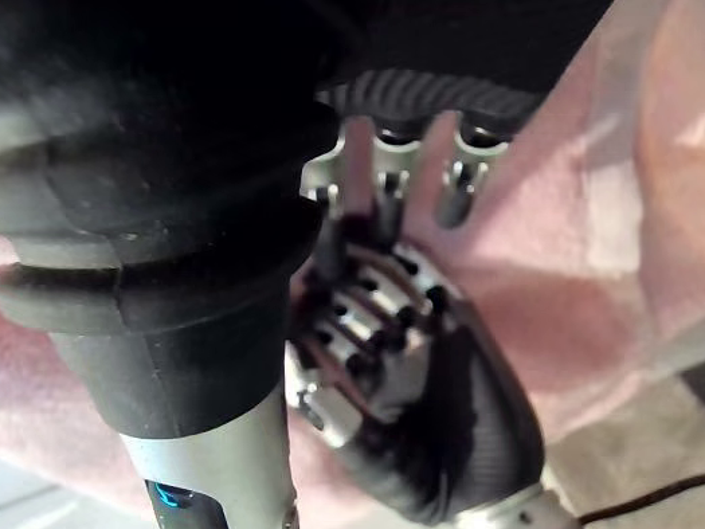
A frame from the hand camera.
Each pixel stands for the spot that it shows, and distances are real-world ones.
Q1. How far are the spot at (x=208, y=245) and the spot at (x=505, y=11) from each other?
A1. 5.7 cm

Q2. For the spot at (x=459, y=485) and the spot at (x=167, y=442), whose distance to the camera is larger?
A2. the spot at (x=459, y=485)

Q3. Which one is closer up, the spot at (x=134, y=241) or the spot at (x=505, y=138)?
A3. the spot at (x=134, y=241)

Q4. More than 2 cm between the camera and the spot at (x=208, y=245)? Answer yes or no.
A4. yes

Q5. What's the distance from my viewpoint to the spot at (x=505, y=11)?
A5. 6.4 cm

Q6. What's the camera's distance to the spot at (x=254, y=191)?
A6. 5.5 cm

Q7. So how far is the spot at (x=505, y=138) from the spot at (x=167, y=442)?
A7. 12.5 cm

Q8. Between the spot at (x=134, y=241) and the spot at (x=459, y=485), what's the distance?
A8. 20.5 cm

